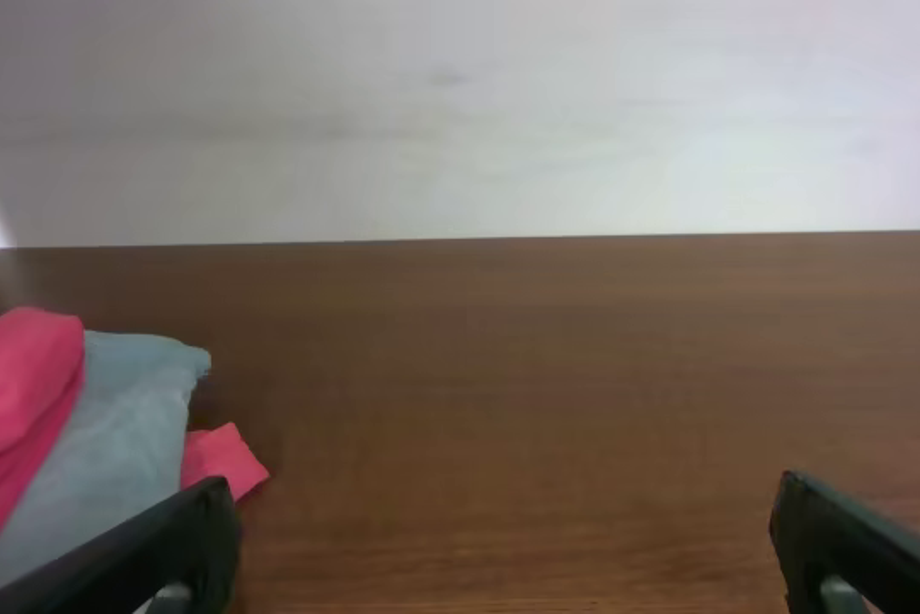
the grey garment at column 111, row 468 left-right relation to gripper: Left
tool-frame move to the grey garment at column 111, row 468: 7.6 inches left; 4.5 inches down; 5.3 inches forward
